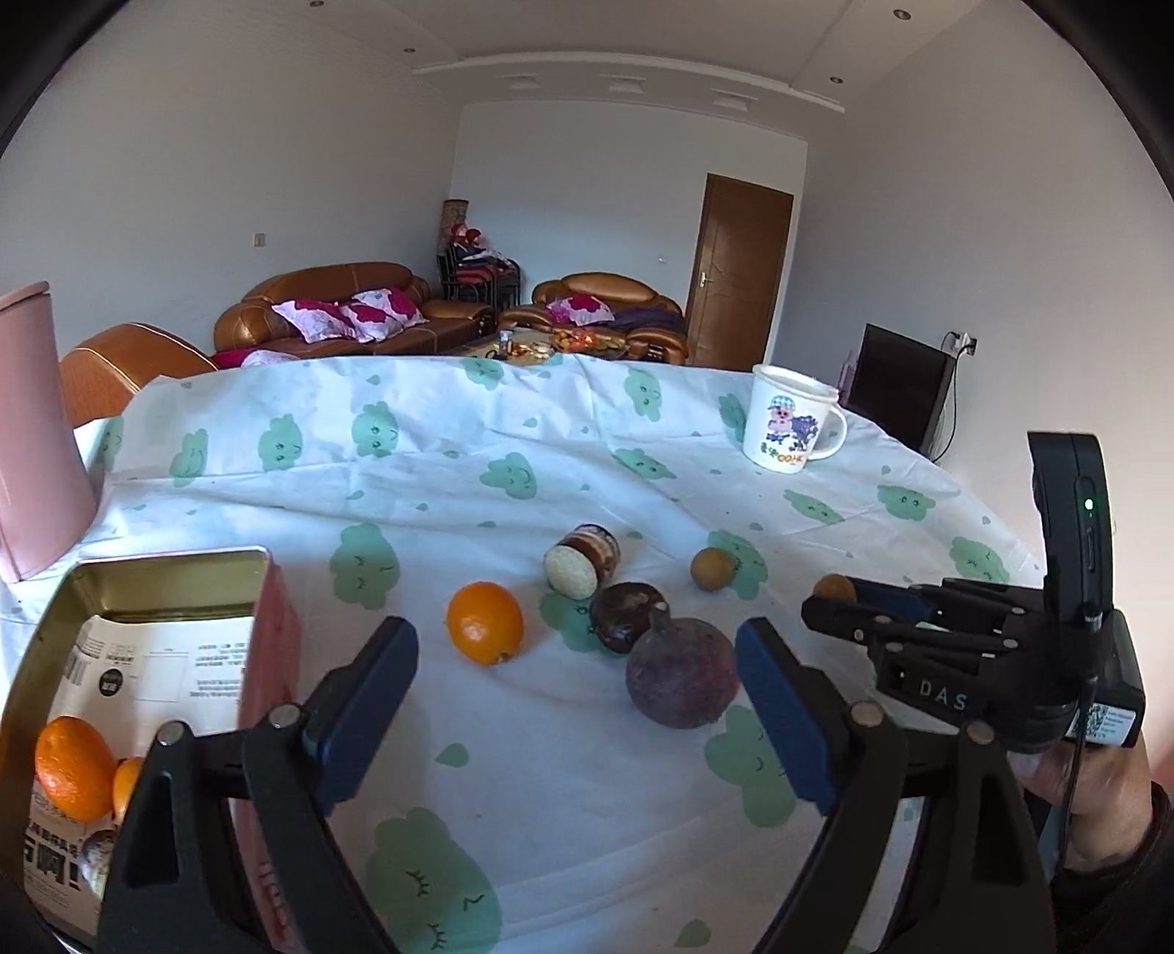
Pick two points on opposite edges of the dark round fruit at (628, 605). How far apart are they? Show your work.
Actual size ≈ 3.8 cm
Endpoints: (598, 639), (648, 584)
Size in pixels = √((648 - 598)² + (639 - 584)²) = 74 px
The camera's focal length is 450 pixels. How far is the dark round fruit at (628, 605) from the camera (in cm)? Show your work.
Distance = focal length × actual size / size in pixels = 450 × 3.8 / 74 = 23.1 cm
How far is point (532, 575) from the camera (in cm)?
25.8
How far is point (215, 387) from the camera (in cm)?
32.3
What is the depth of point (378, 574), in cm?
23.8
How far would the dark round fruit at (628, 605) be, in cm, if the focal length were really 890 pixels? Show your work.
Distance = focal length × actual size / size in pixels = 890 × 3.8 / 74 = 45.7 cm
